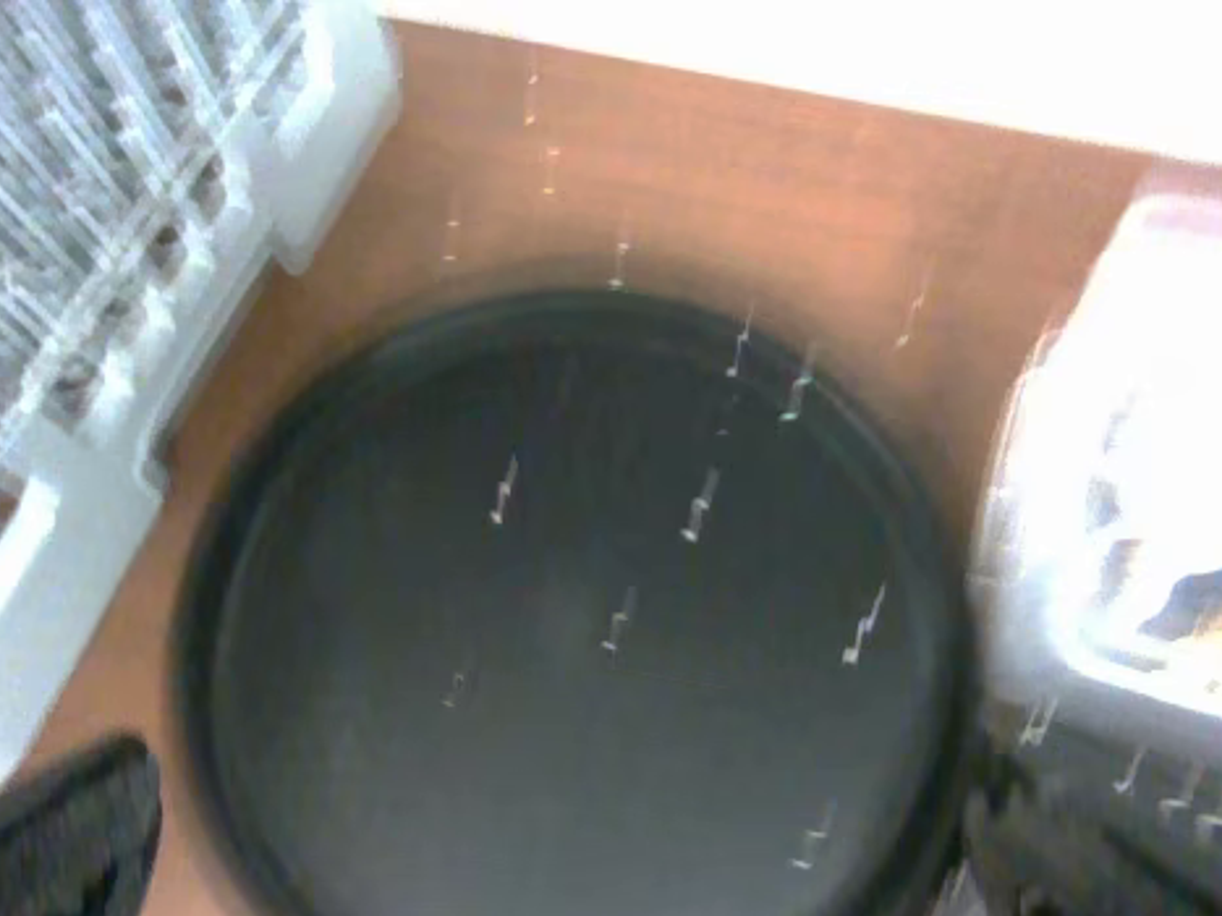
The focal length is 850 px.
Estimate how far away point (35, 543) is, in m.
0.373
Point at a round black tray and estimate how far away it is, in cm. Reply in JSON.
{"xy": [569, 527], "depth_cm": 41.2}
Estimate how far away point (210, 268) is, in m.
0.437
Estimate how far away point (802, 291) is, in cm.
46.1
